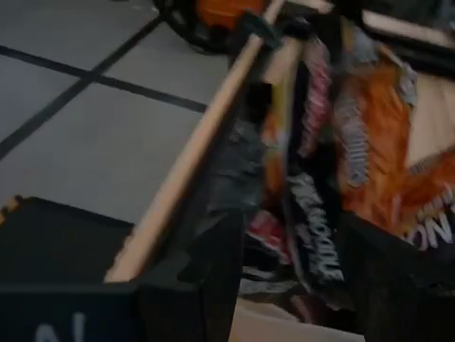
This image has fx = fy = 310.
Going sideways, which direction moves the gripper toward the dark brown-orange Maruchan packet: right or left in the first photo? Right
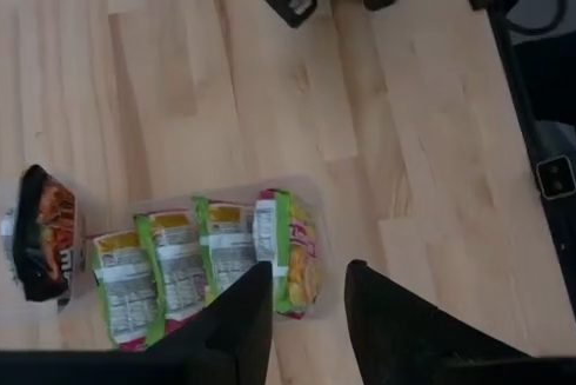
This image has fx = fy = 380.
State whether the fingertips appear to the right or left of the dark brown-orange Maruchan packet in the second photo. Right
